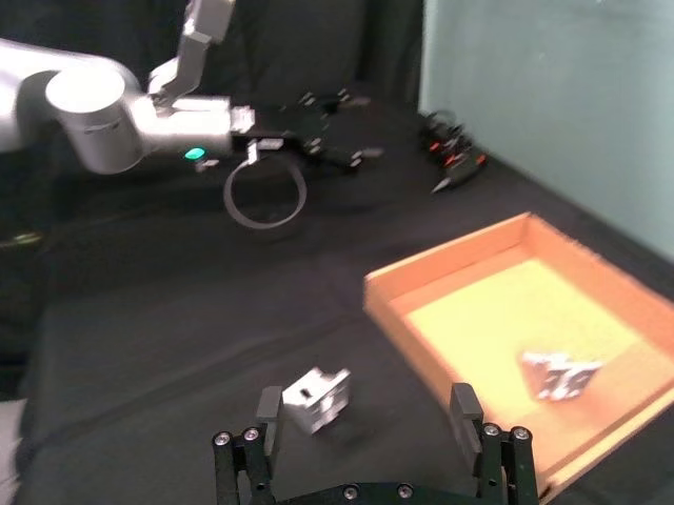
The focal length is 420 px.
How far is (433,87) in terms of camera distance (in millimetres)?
1129

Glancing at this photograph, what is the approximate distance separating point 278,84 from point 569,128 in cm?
60.2

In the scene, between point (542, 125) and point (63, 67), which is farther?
point (542, 125)

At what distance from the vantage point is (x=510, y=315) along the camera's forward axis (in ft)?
1.249

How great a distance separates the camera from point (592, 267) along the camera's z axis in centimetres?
38.7

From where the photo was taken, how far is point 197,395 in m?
0.313

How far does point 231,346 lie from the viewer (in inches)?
13.69

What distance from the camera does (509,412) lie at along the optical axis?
1.006 feet

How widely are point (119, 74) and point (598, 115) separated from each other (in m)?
0.772

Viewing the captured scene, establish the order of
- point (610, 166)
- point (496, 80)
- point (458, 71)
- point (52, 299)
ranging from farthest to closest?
point (458, 71) > point (496, 80) > point (610, 166) > point (52, 299)

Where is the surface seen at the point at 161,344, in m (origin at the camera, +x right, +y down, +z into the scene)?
(-0.147, 0.077, 0.348)

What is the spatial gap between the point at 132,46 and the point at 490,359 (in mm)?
837

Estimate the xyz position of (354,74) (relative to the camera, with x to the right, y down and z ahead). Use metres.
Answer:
(0.042, -0.413, 0.951)

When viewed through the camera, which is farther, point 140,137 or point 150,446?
point 140,137

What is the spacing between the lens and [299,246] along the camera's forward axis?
0.449m

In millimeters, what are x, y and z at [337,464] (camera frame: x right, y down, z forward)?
(1, 141, 275)

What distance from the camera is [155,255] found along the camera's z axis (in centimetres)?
43.4

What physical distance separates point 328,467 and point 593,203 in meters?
0.770

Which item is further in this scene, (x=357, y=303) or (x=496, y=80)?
(x=496, y=80)

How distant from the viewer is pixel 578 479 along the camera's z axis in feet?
0.888

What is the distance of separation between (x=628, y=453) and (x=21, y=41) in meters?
1.009

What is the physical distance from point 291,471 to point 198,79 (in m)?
0.315

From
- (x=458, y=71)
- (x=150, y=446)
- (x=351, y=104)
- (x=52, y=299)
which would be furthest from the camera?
(x=458, y=71)
